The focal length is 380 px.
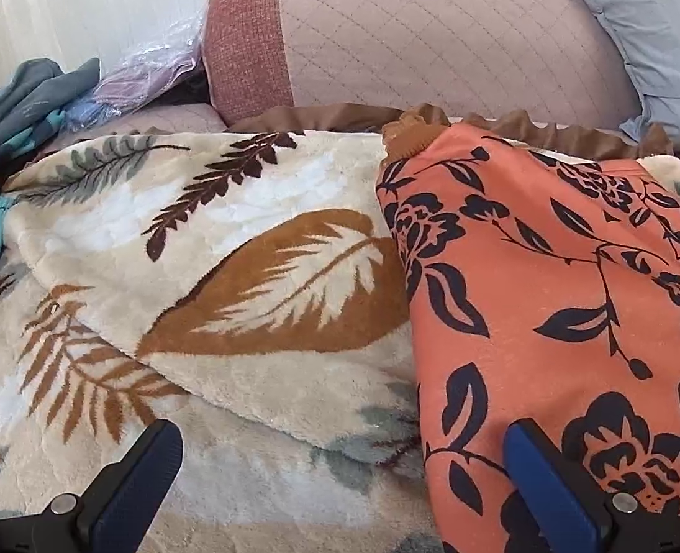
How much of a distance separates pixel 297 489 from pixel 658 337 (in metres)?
0.163

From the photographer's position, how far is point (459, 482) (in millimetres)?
98

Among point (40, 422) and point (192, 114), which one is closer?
point (40, 422)

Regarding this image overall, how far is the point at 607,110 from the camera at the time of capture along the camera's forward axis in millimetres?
397

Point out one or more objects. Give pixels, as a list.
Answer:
- grey pillow (652,10)

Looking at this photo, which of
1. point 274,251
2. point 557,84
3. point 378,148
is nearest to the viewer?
point 274,251

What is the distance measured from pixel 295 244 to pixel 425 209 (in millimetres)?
90

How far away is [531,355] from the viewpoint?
0.375 ft

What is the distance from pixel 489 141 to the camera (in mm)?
203

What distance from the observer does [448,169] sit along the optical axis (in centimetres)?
19.3

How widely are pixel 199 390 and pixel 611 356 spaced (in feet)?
0.574

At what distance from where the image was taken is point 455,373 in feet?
0.395

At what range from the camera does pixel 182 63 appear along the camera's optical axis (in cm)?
40.4

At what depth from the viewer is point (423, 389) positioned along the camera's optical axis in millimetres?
128

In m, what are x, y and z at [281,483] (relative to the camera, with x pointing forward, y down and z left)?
(0.139, 0.084, 0.024)

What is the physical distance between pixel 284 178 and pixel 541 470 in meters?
0.263

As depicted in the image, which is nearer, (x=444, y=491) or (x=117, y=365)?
(x=444, y=491)

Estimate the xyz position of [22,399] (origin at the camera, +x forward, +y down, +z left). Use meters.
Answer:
(0.160, 0.067, 0.189)
